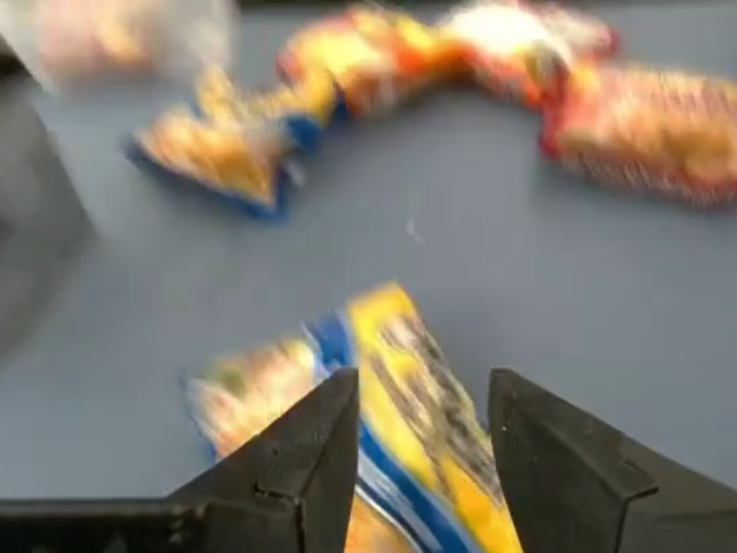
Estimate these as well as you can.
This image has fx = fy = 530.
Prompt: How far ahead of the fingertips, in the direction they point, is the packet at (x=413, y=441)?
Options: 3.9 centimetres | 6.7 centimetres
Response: 6.7 centimetres

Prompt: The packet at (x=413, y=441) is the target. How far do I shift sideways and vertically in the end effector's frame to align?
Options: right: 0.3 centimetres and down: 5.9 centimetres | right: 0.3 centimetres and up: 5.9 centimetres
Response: right: 0.3 centimetres and down: 5.9 centimetres

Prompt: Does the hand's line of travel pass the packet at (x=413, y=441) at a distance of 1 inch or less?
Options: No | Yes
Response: No

